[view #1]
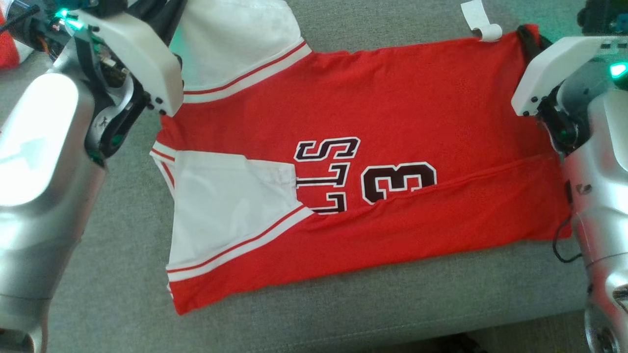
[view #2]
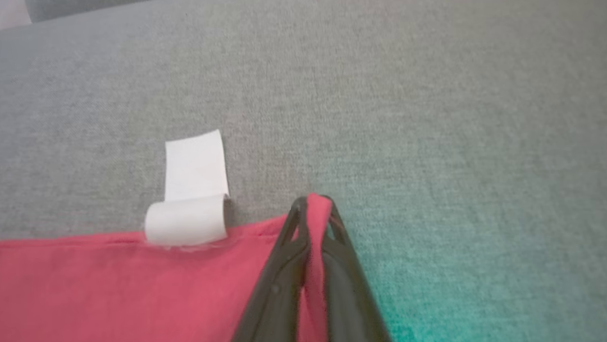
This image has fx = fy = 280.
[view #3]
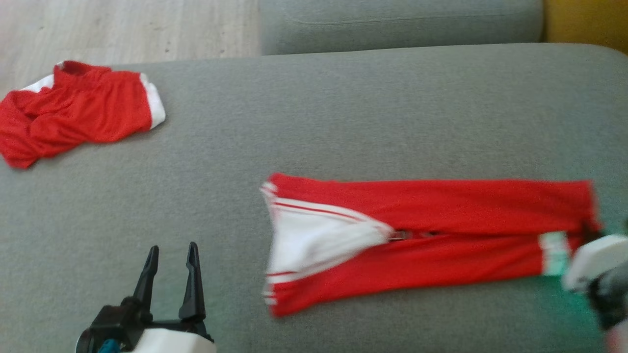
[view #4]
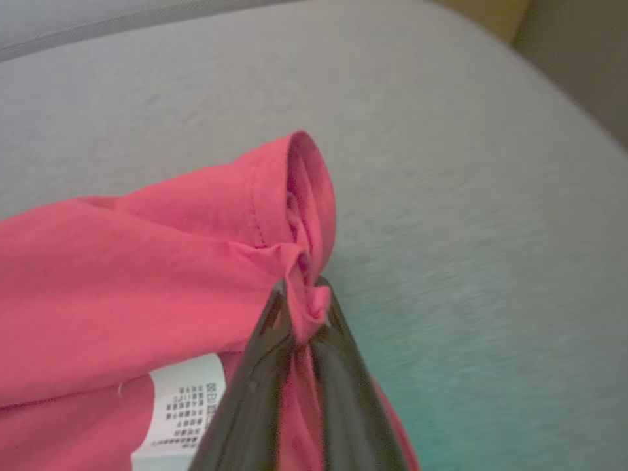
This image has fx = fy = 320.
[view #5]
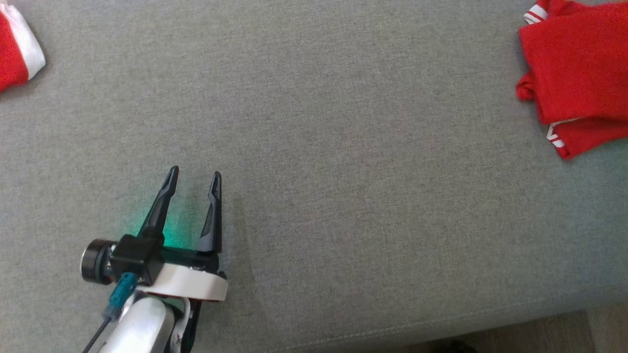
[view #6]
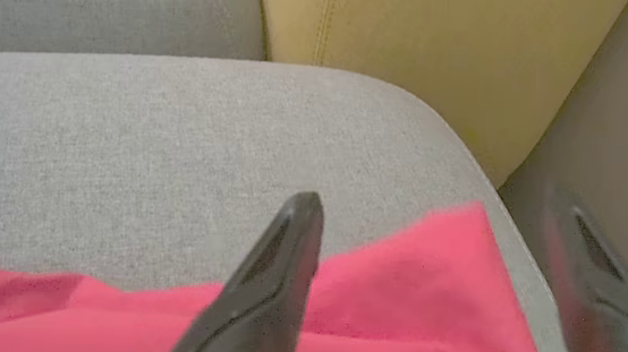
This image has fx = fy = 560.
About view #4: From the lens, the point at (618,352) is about 13.3 centimeters away.
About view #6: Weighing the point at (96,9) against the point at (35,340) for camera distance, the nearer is the point at (35,340).
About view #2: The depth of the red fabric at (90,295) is 9.6 centimeters.
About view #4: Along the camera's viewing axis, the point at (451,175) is 18.3 centimeters out.
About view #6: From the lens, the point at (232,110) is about 32.0 centimeters away.
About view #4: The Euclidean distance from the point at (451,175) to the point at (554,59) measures 47.2 centimeters.
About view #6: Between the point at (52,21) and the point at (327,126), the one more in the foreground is the point at (327,126).
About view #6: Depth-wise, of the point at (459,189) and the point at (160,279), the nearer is the point at (160,279).
